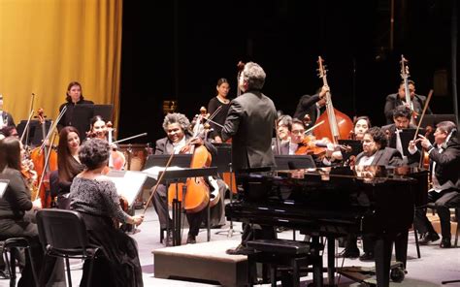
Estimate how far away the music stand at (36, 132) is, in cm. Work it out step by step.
Edges: (16, 126), (50, 126)
True size: about 34.5 cm
Size in the image = 50 - 16 = 34 px
Focal length: about 1450 px
Depth = focal length * true size / size in the image = 1450 * 34.5 / 34 = 1471.3 cm
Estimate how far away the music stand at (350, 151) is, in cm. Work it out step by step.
Edges: (340, 149), (362, 149)
True size: about 19.9 cm
Size in the image = 362 - 340 = 22 px
Depth = focal length * true size / size in the image = 1450 * 19.9 / 22 = 1311.6 cm
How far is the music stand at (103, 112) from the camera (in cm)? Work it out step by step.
Edges: (93, 112), (113, 112)
True size: about 20.4 cm
Size in the image = 113 - 93 = 20 px
Depth = focal length * true size / size in the image = 1450 * 20.4 / 20 = 1479.0 cm
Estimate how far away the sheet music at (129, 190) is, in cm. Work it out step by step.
Edges: (107, 175), (147, 175)
True size: about 24.5 cm
Size in the image = 147 - 107 = 40 px
Depth = focal length * true size / size in the image = 1450 * 24.5 / 40 = 888.1 cm
